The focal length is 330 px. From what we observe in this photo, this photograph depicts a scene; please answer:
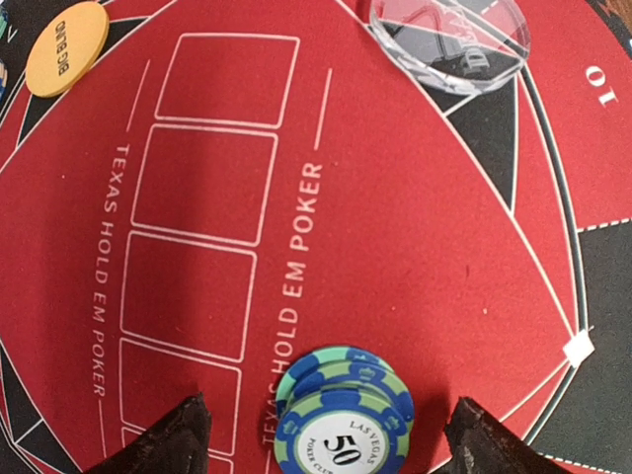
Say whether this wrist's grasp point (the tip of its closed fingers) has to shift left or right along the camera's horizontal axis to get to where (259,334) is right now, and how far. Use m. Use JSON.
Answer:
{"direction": "left", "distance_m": 0.021}

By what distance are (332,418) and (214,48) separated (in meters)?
0.12

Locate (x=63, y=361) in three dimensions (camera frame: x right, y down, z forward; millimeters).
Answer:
(-103, 45, 98)

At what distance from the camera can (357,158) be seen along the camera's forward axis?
0.10 metres

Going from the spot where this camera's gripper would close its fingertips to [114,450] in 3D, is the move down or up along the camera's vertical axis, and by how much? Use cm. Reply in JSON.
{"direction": "down", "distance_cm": 2.9}

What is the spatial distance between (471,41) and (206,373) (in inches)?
5.62

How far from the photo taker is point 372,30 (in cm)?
9.8

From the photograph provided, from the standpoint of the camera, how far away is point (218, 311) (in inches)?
3.87

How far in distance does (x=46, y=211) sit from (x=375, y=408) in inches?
5.33

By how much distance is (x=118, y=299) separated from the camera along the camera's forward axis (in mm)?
98

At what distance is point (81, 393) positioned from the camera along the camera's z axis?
9.8 centimetres

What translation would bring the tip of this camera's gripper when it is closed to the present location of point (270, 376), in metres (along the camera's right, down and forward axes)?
(-0.018, -0.012, 0.005)

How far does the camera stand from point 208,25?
99 millimetres

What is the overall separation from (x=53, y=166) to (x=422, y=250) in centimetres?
14.0

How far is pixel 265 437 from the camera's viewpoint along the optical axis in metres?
0.10

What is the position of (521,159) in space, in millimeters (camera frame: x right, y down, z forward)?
(68, -30, 99)

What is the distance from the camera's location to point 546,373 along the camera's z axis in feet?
0.32

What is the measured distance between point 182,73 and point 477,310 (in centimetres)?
12.8

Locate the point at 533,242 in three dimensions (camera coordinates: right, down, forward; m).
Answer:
(0.071, -0.001, 0.098)

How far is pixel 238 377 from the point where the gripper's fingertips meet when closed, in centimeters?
3.1

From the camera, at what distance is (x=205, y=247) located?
98mm
